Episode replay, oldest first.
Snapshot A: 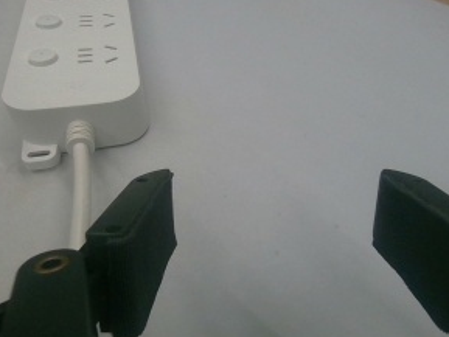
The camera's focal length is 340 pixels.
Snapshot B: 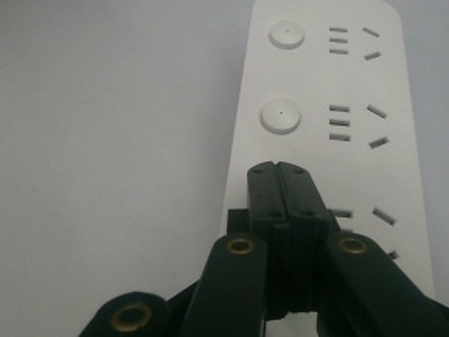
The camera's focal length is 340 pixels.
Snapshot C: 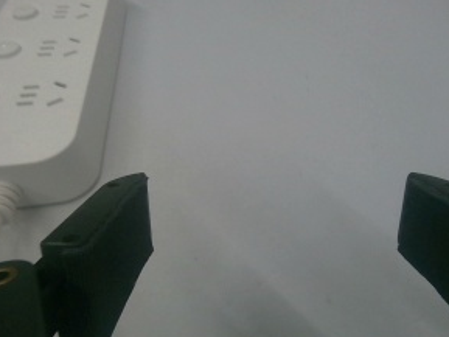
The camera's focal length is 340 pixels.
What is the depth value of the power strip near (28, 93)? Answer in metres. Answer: 0.174 m.
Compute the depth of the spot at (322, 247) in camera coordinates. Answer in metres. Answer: 0.155 m.
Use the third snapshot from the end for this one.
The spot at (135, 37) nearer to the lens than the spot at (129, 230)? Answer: Nope.
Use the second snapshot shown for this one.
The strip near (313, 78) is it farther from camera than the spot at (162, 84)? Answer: Nope.
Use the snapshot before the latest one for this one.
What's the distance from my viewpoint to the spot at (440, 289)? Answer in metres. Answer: 0.129 m.
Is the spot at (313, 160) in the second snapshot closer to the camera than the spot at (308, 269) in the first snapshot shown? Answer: Yep.
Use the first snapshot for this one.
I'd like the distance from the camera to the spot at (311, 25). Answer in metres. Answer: 0.318 m.
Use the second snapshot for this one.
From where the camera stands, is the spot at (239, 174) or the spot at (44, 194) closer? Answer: The spot at (239, 174).
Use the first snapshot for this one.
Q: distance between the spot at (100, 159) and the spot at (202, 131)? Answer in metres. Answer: 0.062 m.
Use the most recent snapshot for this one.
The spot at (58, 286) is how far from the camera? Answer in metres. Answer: 0.063 m.
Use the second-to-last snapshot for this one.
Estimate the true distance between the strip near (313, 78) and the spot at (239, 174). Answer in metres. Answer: 0.062 m.
